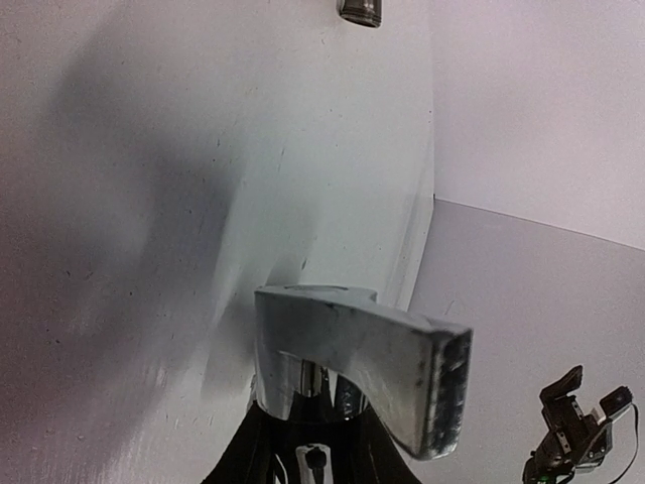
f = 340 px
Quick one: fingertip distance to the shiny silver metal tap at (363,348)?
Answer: Approximately 4.4 cm
